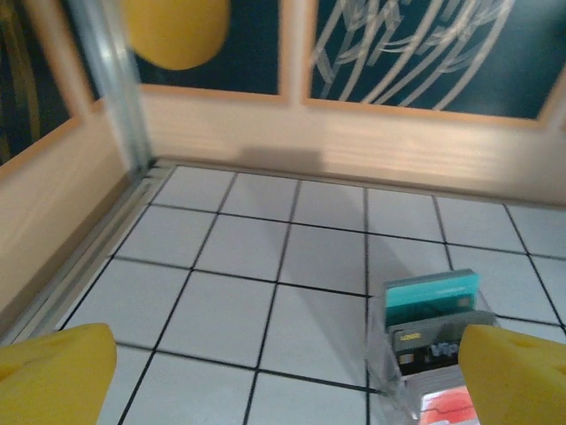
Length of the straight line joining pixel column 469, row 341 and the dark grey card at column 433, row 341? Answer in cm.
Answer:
22 cm
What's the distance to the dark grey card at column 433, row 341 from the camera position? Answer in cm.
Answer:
28 cm
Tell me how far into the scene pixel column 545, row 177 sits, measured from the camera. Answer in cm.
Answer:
51 cm
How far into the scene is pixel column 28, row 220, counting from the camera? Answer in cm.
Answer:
40 cm
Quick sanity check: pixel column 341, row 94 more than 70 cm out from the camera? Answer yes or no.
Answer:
no
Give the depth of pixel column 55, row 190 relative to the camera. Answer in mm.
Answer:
435 mm
